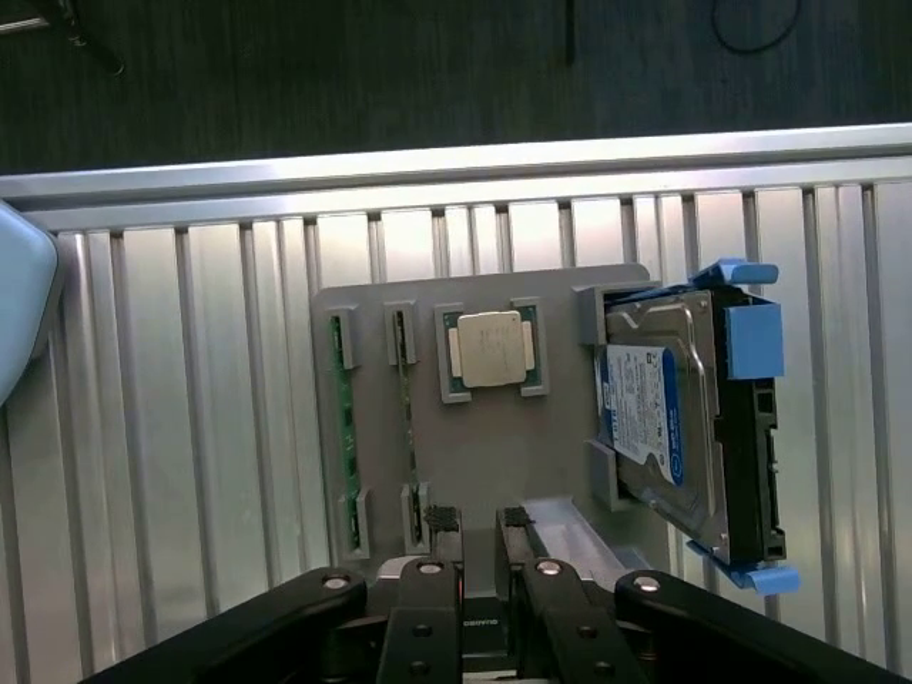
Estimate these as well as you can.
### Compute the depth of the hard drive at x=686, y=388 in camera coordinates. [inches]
8.7 inches

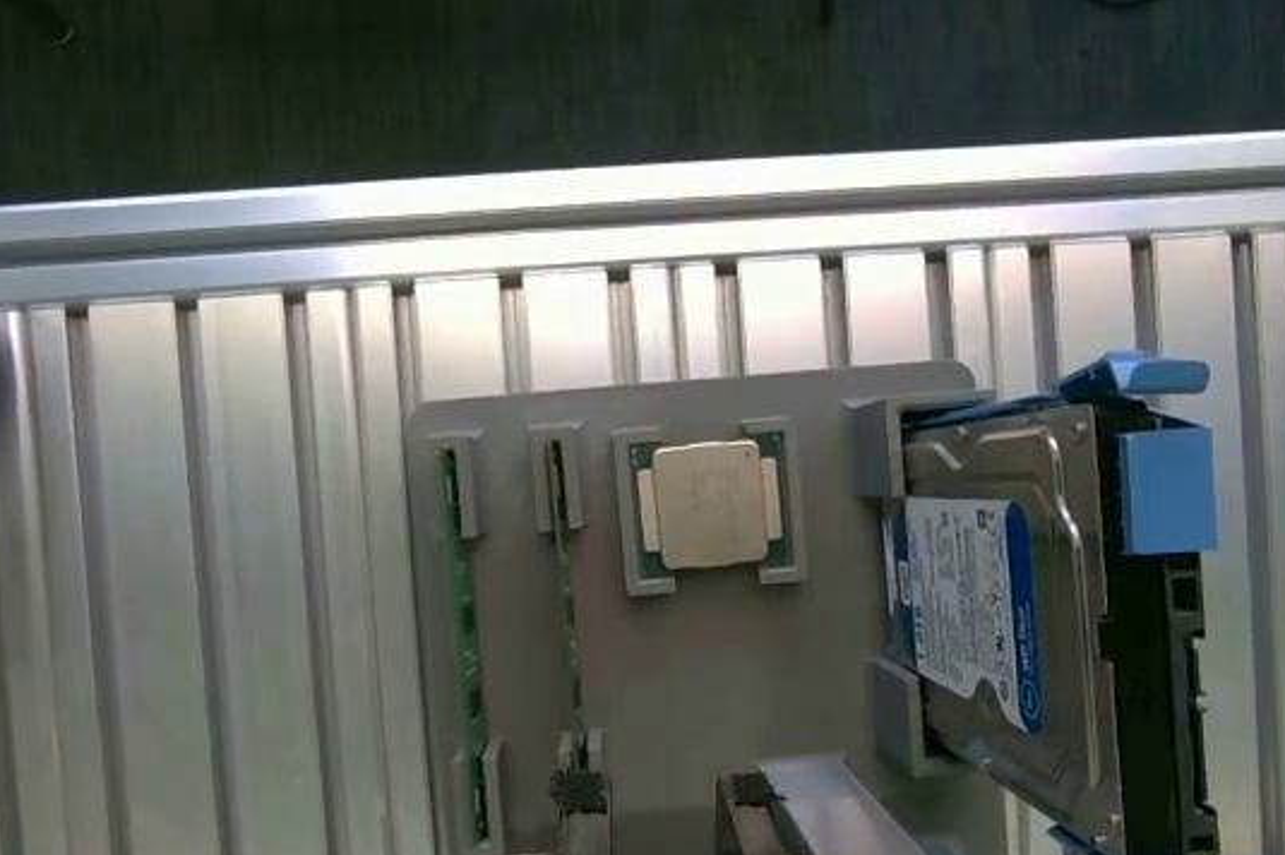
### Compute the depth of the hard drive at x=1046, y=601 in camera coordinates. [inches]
8.8 inches

